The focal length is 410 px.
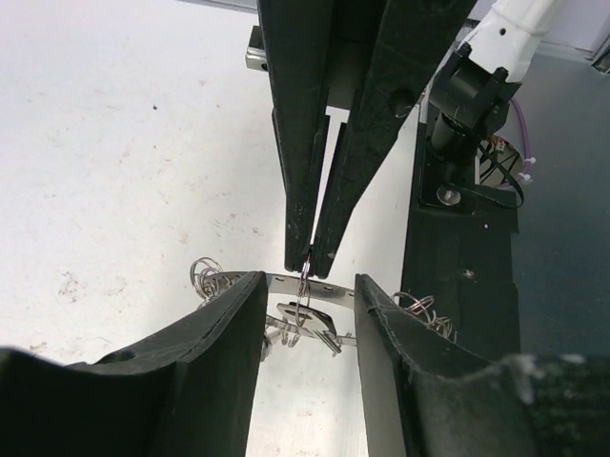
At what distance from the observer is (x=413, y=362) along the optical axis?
0.231 ft

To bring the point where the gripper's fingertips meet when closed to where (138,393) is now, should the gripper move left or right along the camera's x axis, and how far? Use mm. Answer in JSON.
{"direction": "left", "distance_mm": 22}

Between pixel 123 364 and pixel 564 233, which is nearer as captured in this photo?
pixel 123 364

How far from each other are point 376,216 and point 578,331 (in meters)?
0.258

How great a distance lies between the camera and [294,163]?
14.5 cm

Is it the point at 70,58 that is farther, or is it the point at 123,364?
the point at 70,58

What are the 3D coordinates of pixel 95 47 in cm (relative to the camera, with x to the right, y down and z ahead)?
(-31.9, -27.7, 64.3)

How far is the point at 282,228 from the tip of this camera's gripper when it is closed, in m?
0.345

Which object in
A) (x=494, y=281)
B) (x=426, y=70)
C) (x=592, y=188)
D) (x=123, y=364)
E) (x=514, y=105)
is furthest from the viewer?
(x=514, y=105)

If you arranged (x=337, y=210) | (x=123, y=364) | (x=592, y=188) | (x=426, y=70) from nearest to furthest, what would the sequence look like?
1. (x=123, y=364)
2. (x=426, y=70)
3. (x=337, y=210)
4. (x=592, y=188)

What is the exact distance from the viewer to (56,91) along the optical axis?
0.592 m

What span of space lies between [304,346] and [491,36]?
0.366 metres

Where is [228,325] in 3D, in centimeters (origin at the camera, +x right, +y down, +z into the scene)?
(-1.7, 2.2, 9.4)

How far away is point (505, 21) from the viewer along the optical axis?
392 millimetres

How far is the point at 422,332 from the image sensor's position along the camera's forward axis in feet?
0.292

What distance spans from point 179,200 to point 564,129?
1.822 ft

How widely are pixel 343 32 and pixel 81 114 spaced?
0.551 m

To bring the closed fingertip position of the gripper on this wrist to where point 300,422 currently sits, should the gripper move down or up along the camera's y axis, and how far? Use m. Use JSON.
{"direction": "down", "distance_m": 0.165}

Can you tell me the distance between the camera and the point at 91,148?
1.784 ft

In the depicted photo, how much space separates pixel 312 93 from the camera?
130mm

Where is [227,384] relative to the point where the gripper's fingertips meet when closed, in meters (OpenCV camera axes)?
(-0.019, 0.016, -0.057)

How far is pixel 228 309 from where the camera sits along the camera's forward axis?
103 millimetres

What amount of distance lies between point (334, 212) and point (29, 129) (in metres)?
0.562

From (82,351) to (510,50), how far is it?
0.520 metres

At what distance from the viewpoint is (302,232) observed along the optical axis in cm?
16.1

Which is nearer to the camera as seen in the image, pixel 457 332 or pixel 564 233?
pixel 457 332

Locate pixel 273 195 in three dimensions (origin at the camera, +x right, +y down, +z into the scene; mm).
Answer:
(-39, -41, 515)
